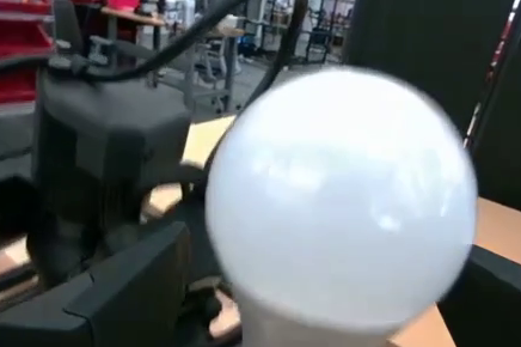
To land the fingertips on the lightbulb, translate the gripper 0.1 cm to the right, 2.8 cm up and 3.4 cm back.
